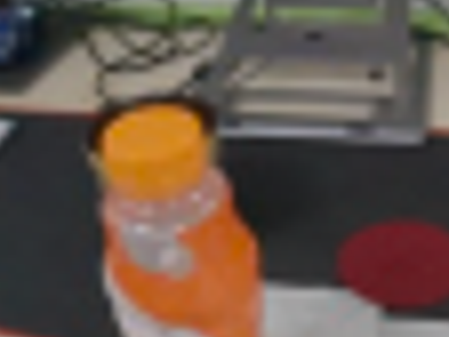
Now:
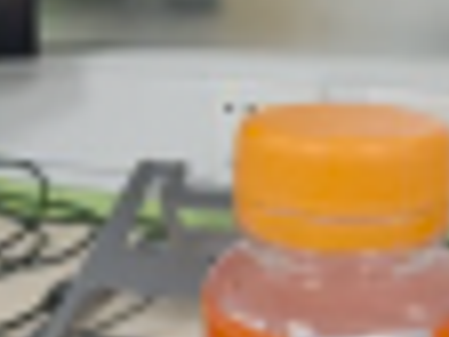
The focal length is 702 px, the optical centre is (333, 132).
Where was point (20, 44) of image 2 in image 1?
out of view
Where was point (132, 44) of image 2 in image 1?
out of view
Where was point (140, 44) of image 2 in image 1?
out of view
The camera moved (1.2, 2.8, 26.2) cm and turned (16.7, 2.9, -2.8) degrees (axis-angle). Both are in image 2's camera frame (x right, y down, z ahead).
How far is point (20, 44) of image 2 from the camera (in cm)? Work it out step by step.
Same point in image 1: out of view, so can't triangulate
Depth by eye ≈ 49.1 cm
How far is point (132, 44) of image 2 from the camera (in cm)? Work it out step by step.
Same point in image 1: out of view, so can't triangulate
Depth by eye ≈ 54.9 cm
